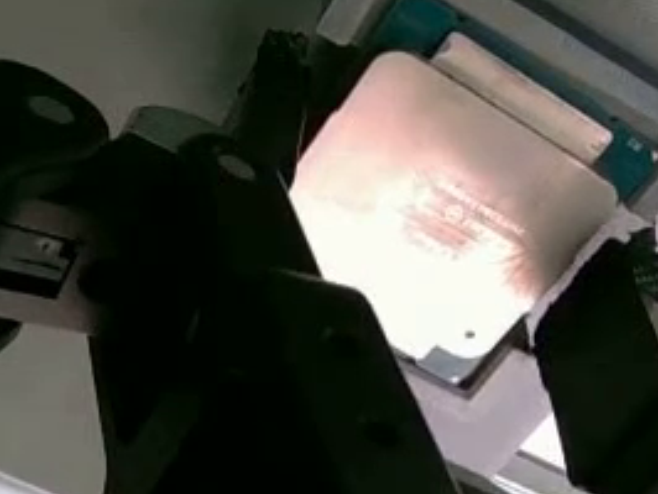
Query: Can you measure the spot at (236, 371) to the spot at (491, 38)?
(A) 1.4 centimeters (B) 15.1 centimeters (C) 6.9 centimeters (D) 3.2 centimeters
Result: C
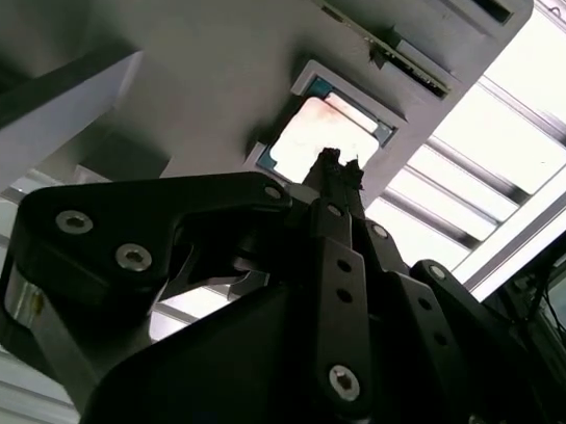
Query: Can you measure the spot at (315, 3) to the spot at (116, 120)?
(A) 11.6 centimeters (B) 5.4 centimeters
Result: A
